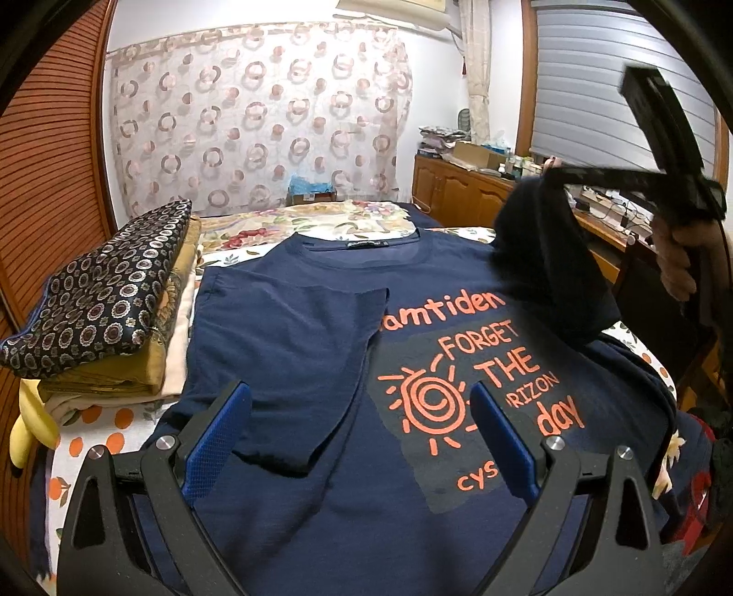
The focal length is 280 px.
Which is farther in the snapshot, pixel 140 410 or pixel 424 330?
pixel 424 330

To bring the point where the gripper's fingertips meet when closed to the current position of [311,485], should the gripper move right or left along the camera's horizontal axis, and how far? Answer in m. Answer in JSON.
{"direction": "left", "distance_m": 0.027}

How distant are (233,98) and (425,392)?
208.5cm

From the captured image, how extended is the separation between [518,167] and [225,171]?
78.76 inches

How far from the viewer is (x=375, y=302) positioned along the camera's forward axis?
0.26 meters

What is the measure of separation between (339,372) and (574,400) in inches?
8.16

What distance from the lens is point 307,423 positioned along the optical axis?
0.17 m

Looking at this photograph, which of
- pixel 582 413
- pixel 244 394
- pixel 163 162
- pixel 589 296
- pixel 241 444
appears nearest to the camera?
pixel 244 394

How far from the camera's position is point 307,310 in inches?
10.35

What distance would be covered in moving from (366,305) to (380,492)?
16.6 centimetres

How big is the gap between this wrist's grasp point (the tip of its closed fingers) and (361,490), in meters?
0.07

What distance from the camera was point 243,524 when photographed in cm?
11.0

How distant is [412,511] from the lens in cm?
12.8

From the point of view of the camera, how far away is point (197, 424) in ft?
0.25

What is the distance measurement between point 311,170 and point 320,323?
6.403 ft

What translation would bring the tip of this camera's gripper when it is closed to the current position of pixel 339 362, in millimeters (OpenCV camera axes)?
(-16, 6, 85)

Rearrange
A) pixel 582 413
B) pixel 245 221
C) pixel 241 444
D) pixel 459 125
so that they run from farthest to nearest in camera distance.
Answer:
pixel 459 125 > pixel 245 221 > pixel 582 413 > pixel 241 444

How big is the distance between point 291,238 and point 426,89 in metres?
2.25

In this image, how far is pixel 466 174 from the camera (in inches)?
63.45

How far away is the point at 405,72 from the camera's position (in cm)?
158.8

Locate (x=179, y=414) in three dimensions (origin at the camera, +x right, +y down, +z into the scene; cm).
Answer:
(-11.7, 6.8, 14.7)

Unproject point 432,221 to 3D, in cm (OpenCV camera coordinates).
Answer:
(35.3, -43.3, 132.5)

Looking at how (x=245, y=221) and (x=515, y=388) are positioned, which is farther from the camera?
(x=245, y=221)

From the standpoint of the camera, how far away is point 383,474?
148mm

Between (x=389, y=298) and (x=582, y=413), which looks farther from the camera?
(x=389, y=298)

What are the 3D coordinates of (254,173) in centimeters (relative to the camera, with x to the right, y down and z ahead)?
(-75.5, -96.4, 174.3)

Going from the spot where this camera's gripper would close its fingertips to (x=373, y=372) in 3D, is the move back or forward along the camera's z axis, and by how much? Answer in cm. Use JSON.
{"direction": "forward", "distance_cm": 8.2}
